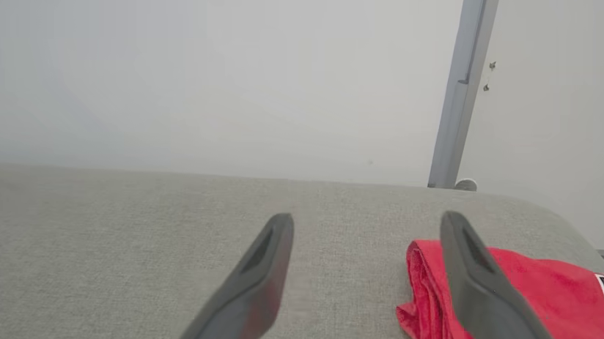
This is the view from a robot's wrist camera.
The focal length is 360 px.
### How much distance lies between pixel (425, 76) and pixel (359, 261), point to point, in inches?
14.5 inches

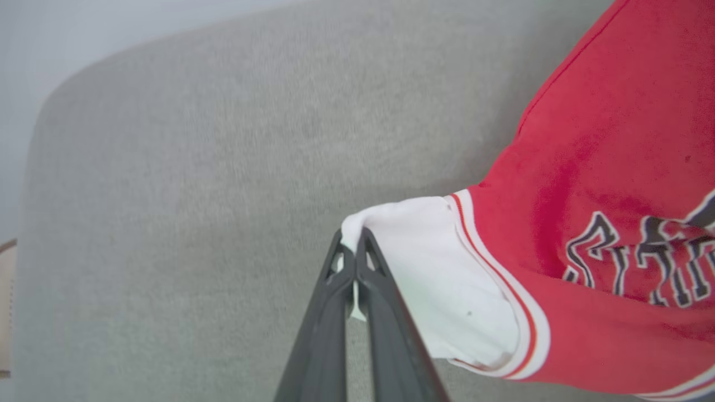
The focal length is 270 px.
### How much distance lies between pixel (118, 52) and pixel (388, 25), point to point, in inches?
12.2 inches

